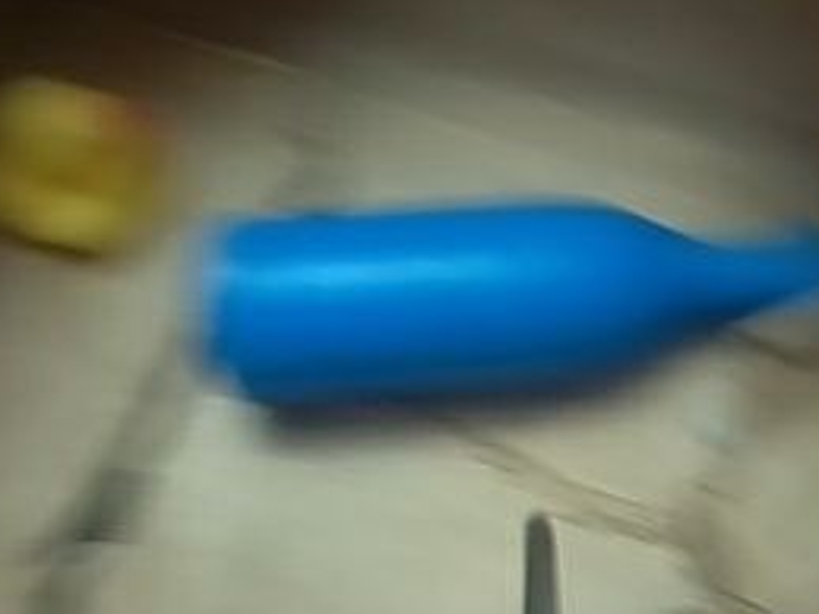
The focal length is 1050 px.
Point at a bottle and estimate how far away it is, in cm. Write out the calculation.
Location: (475, 295)
Opposite edges: (515, 202), (526, 392)
Size in the image = √((526 − 515)² + (392 − 202)²) = 190 px
True size ≈ 3.2 cm
Depth = focal length × true size ÷ size in the image = 1050 × 3.2 ÷ 190 = 17.7 cm
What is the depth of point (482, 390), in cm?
19.4
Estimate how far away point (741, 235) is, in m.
0.20
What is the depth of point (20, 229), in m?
0.20
